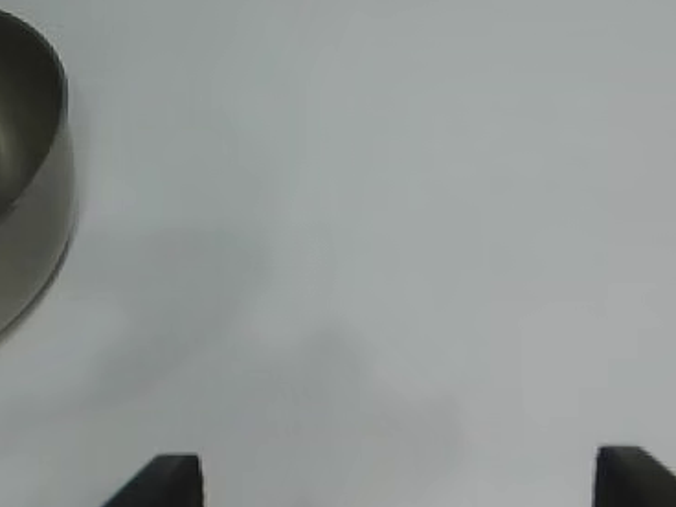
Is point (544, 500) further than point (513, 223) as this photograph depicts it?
No

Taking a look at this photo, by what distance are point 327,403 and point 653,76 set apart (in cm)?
23.9

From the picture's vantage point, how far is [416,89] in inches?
18.14

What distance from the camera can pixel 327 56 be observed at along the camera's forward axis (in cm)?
48.6

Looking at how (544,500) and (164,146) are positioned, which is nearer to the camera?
(544,500)

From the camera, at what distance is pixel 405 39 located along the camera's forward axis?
0.491 metres

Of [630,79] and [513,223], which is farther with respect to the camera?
[630,79]

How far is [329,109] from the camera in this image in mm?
456

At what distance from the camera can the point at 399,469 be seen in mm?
315

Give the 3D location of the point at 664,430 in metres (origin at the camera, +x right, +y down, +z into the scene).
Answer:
(0.111, 0.060, 0.316)

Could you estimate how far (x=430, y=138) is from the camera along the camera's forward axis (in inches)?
17.10

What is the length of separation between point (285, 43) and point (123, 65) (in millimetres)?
84

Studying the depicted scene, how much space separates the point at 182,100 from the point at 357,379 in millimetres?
195

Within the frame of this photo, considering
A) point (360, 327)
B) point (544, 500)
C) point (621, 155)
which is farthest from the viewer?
point (621, 155)

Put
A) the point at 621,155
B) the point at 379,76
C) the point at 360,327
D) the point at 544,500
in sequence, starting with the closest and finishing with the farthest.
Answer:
the point at 544,500, the point at 360,327, the point at 621,155, the point at 379,76

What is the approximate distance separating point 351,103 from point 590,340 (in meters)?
0.176

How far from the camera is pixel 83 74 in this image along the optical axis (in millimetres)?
492

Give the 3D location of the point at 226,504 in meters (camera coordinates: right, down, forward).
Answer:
(-0.037, 0.083, 0.312)

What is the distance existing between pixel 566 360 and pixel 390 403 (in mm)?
67

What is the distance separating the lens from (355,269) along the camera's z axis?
0.381 meters

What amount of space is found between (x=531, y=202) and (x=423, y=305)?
73mm

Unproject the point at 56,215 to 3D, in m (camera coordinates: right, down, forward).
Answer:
(-0.107, -0.014, 0.364)

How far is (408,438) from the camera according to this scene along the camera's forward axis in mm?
323
